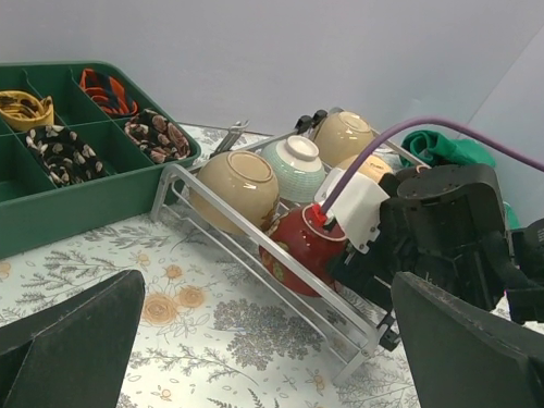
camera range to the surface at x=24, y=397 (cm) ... 8
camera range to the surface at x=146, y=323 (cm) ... 43
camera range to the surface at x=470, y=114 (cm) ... 100
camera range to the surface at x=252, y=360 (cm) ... 44
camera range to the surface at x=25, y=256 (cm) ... 43
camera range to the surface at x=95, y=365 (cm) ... 11
